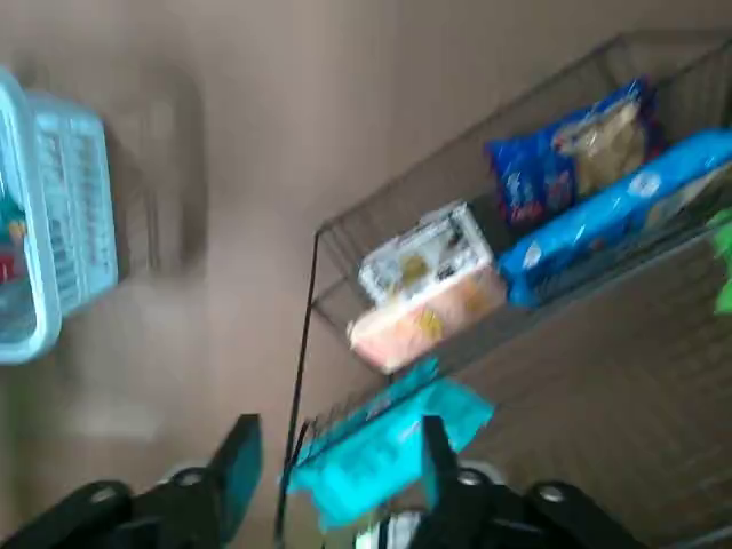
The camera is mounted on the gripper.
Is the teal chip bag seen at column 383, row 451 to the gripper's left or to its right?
right

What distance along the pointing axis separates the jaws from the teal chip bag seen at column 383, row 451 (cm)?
~8.7 cm

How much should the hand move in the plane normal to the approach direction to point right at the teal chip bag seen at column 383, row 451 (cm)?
right 1.7 cm, down 5.4 cm

